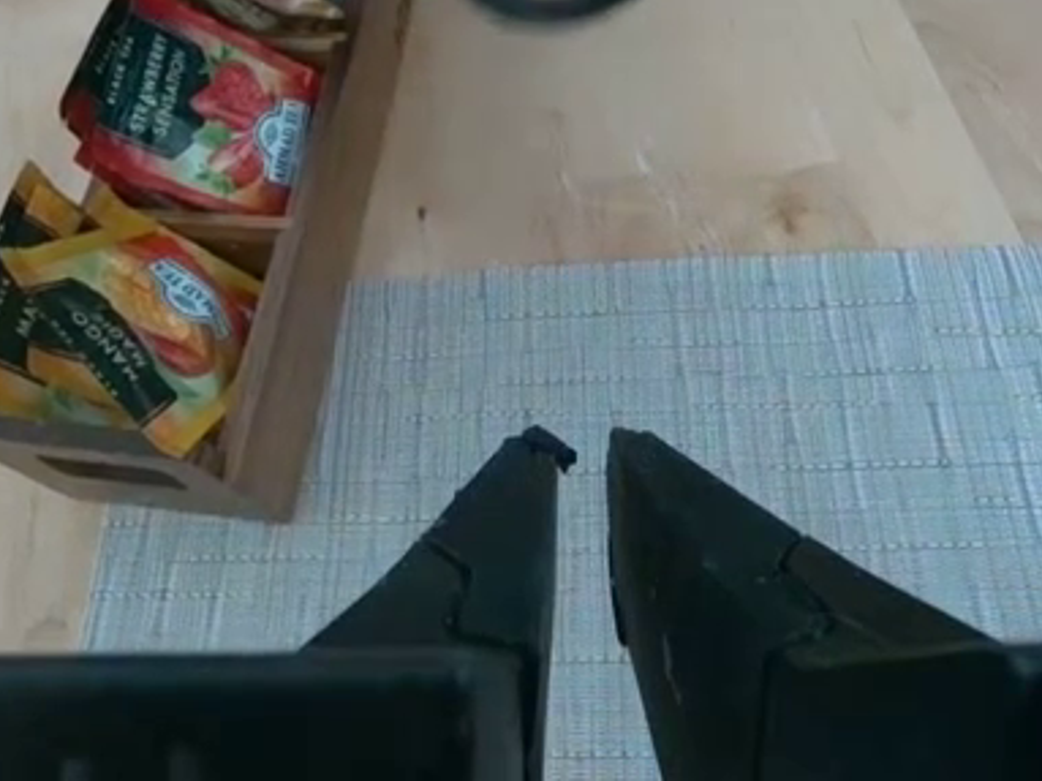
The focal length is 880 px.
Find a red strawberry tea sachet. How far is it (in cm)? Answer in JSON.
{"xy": [189, 99], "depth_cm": 27.9}
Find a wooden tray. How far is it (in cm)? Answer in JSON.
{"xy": [96, 463], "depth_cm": 24.0}
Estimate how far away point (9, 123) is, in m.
0.37
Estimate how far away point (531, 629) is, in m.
0.06
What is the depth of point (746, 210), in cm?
31.0
